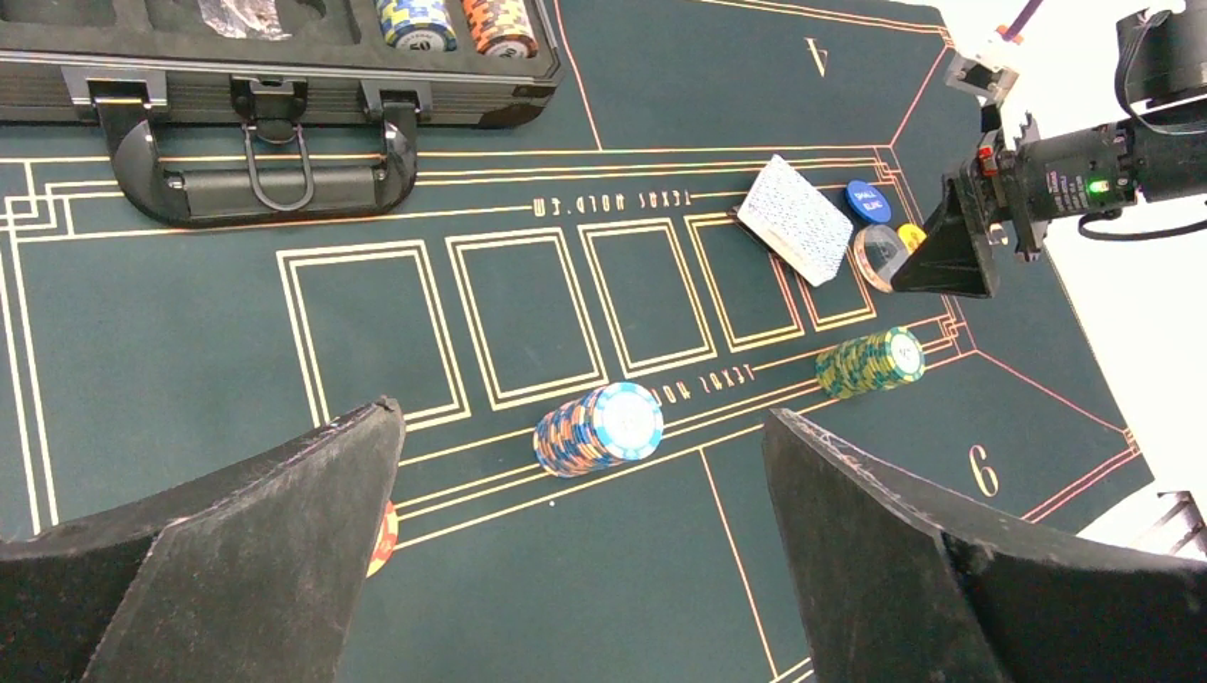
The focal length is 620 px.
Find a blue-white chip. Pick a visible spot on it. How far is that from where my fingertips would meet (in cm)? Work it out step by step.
Where the fingertips would meet: at (578, 419), depth ≈ 14.9 cm
Blue-white chip: at (868, 205), depth ≈ 55.2 cm
Forward = object depth - fingertip depth = 55.2 - 14.9 = 40.3 cm
Right of the fingertips ≈ 24.7 cm
Down from the fingertips ≈ -14.6 cm
Distance = √(forward² + right² + down²) = √(40.3² + 24.7² + (-14.6)²) = 49.5 cm
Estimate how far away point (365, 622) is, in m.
0.290
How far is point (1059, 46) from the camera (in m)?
0.694
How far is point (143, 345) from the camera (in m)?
0.281
